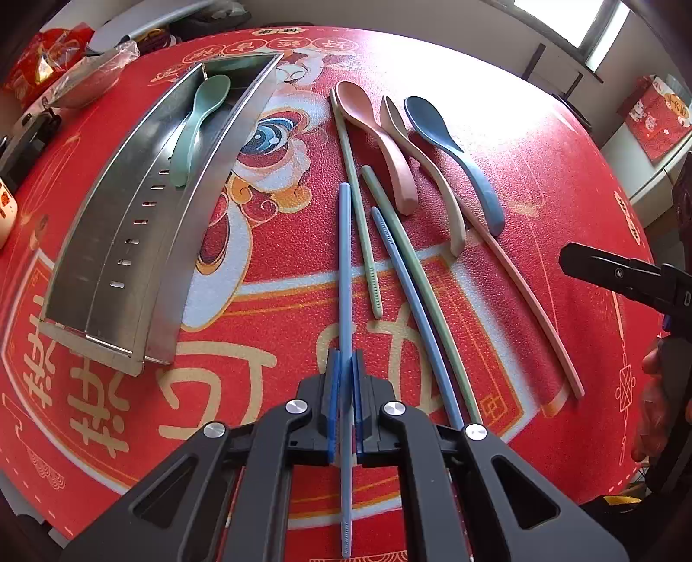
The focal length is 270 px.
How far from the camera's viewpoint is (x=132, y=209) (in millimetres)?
146

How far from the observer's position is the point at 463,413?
0.12m

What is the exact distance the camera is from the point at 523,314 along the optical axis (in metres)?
0.15

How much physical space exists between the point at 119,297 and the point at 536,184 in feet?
1.20

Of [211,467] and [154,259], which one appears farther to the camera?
[154,259]

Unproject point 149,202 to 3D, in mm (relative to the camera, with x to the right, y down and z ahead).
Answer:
(-142, -63, 149)

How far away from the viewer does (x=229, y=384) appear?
119 millimetres

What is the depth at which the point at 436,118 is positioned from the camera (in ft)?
0.63

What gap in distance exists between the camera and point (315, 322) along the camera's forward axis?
136 mm

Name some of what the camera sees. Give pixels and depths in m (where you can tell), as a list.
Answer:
- pink chopstick [531, 302]: 0.152 m
- light blue chopstick [344, 268]: 0.143 m
- steel tray [99, 276]
- mint green spoon [194, 129]: 0.154 m
- pale green chopstick [357, 203]: 0.160 m

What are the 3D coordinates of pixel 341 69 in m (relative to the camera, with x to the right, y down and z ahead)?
(-0.003, -0.262, 0.241)

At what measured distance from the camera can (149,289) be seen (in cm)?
9.1

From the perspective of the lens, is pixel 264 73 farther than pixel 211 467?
Yes

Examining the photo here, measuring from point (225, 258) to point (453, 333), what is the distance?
0.449 ft

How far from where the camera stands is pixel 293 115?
195 millimetres

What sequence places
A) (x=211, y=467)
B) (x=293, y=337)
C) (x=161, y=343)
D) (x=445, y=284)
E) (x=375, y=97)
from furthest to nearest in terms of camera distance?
1. (x=375, y=97)
2. (x=445, y=284)
3. (x=293, y=337)
4. (x=161, y=343)
5. (x=211, y=467)

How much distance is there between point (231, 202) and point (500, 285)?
7.29 inches

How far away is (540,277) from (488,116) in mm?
221
